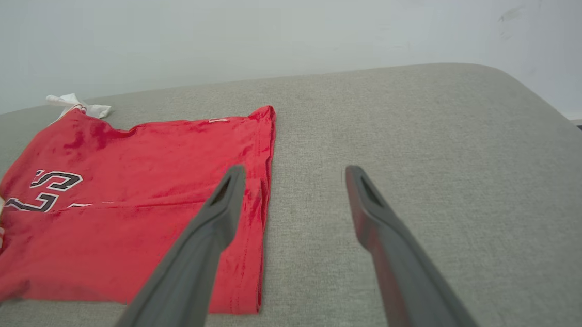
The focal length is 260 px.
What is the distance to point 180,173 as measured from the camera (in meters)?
0.27

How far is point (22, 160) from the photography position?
0.30m

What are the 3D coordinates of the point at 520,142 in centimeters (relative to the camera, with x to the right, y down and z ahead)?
(24.7, -2.2, 26.3)

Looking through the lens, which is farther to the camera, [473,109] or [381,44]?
[381,44]

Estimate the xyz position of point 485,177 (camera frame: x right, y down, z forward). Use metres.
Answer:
(0.184, 0.013, 0.235)

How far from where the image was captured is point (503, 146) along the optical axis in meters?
0.26

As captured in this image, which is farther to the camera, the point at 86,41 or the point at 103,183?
the point at 86,41

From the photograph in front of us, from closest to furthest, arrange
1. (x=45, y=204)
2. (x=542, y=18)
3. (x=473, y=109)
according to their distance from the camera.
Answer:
(x=45, y=204) < (x=473, y=109) < (x=542, y=18)

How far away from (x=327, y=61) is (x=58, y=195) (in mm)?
533

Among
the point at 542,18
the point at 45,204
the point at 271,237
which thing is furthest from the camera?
the point at 542,18

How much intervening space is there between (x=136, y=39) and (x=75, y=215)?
0.47m

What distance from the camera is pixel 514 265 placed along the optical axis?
18.1 cm

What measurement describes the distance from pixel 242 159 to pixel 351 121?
14.0cm

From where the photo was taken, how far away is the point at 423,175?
0.24 m

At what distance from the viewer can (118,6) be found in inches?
20.07

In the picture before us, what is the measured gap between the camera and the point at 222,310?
0.592 ft

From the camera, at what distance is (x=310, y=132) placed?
0.985 feet

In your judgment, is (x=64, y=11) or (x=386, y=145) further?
(x=64, y=11)

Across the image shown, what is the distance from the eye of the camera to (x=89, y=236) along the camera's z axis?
0.23 metres

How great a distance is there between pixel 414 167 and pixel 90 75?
2.519ft

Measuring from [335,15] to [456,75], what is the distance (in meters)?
0.27

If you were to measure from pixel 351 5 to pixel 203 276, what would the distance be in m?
0.57

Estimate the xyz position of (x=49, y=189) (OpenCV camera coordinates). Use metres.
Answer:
(-0.267, 0.029, 0.270)
